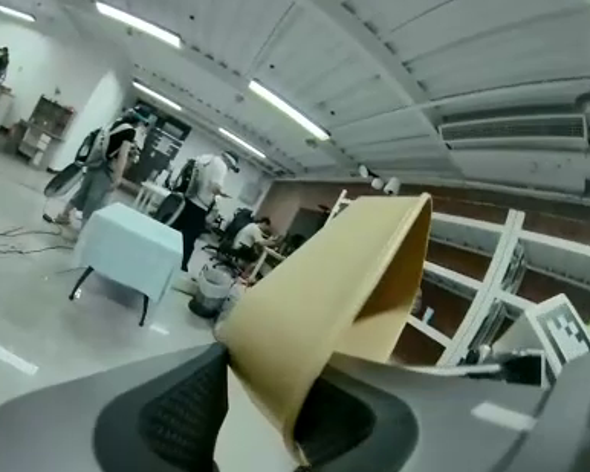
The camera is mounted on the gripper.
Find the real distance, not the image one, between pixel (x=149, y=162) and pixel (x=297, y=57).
430.9 centimetres

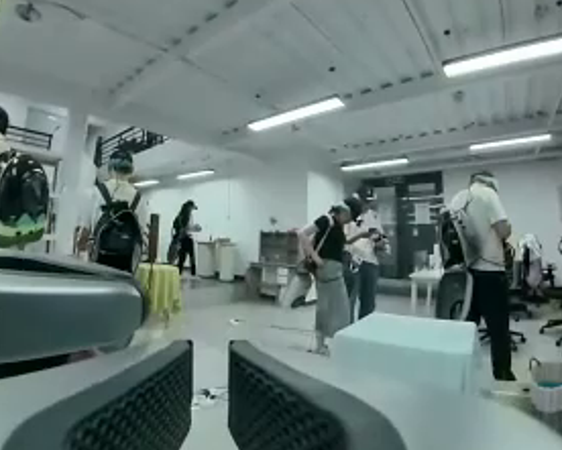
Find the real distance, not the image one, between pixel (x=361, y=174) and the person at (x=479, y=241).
421.8 centimetres

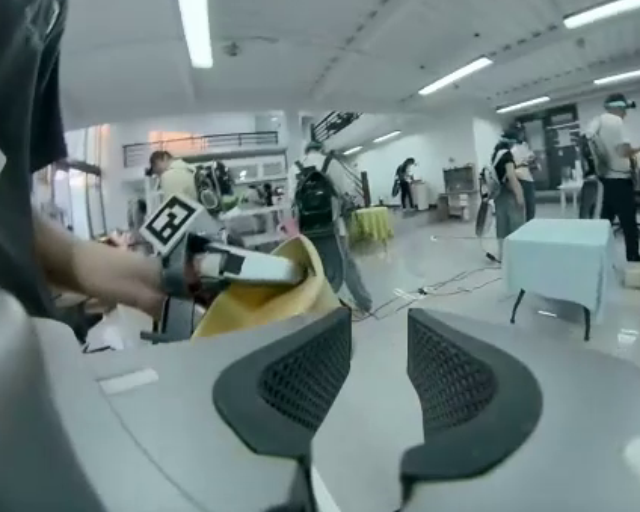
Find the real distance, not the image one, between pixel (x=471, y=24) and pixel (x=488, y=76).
187.5 centimetres

